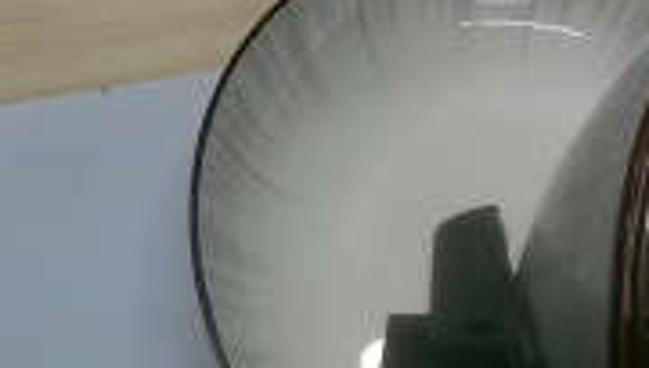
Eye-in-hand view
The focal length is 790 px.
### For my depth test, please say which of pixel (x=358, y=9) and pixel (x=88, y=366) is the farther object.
pixel (x=358, y=9)

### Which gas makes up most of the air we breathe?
Nitrogen

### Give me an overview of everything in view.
A pale, round dish with a thin dark rim and grey streaks fills much of the photo, with a dark gripper part in front of it at the bottom. On the right is part of another curved, greyish piece with a brown edge. To the left are a plain light blue surface and some light wood.

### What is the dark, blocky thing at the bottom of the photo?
It looks like part of the gripper that the camera is mounted with.

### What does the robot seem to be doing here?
It seems to be handling or stacking dishes, though the exact step isn't clear from one photo.

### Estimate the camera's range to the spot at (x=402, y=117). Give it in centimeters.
20.9 centimeters

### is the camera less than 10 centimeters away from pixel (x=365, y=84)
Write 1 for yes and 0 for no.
0

